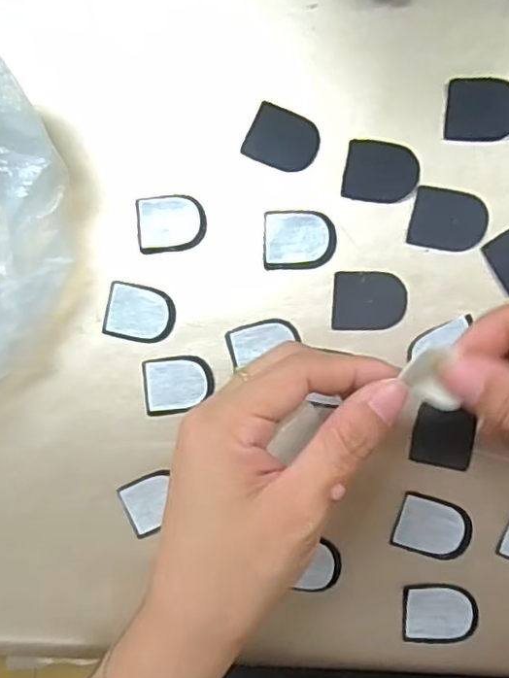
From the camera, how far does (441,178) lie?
0.286m

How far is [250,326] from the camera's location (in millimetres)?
295

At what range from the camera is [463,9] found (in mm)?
286

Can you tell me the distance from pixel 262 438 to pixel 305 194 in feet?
0.442

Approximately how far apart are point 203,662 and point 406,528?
0.120 meters

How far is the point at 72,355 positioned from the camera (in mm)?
303

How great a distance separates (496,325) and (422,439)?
92mm

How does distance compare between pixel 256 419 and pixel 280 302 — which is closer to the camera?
pixel 256 419

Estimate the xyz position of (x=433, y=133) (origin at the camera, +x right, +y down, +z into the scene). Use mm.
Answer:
(84, -96, 288)

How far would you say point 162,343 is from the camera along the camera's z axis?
299 millimetres

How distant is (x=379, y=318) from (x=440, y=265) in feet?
0.122

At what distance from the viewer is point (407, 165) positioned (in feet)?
0.941

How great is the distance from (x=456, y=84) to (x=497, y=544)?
21.4 cm

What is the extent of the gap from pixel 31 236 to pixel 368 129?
16.5 centimetres

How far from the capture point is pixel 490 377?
207 millimetres

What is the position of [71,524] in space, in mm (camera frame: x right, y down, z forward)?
(-92, 93, 303)

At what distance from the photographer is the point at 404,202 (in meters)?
0.287

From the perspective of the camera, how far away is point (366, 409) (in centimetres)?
20.9

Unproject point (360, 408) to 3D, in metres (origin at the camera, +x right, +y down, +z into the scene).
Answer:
(0.037, 0.024, 0.208)

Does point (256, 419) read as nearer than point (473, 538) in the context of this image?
Yes
